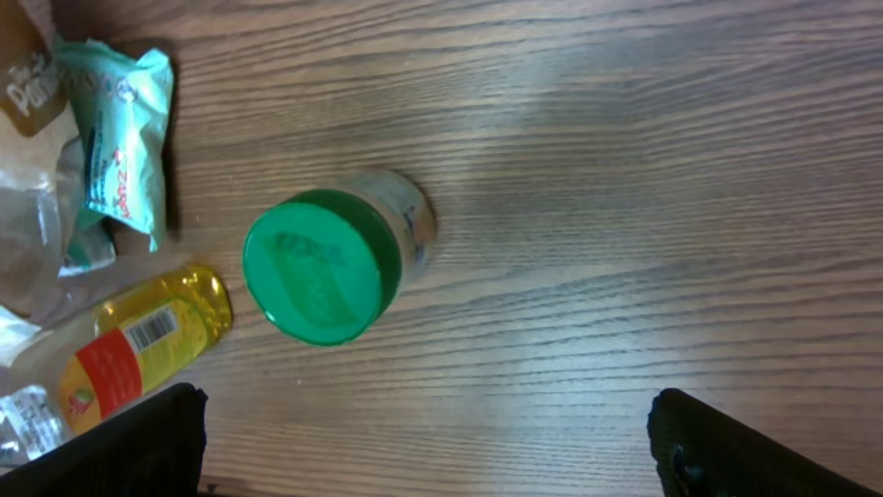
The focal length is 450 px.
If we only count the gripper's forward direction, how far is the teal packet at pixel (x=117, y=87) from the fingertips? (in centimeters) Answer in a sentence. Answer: In the gripper's forward direction, the gap from the tips to the teal packet at pixel (x=117, y=87) measures 19.3 cm.
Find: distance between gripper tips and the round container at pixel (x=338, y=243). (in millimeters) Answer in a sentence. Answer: The gap from the gripper tips to the round container at pixel (x=338, y=243) is around 98 mm.
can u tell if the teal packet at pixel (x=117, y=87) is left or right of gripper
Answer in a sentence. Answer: To center on the teal packet at pixel (x=117, y=87), the arm must translate left.
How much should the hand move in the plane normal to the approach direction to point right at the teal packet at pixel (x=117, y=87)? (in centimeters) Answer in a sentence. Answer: The alignment correction needed for the teal packet at pixel (x=117, y=87) in gripper coordinates is 18.3 cm to the left and 4.9 cm up.
